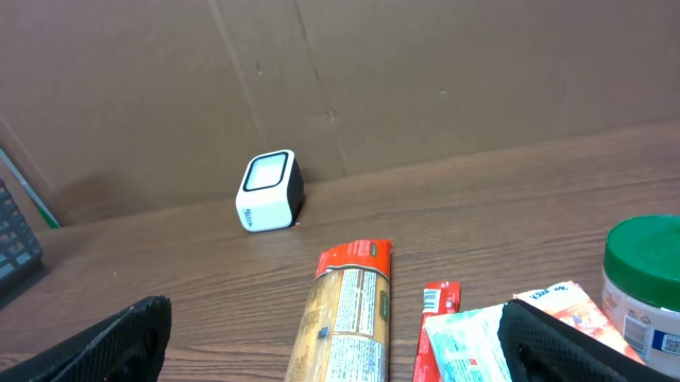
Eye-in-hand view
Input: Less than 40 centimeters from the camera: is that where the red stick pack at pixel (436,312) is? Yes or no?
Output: yes
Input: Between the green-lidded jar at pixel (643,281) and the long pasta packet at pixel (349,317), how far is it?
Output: About 19.9 centimeters.
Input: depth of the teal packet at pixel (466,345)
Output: Its depth is about 24.7 centimeters.
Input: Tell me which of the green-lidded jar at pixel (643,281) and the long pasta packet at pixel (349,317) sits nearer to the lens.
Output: I'd say the green-lidded jar.
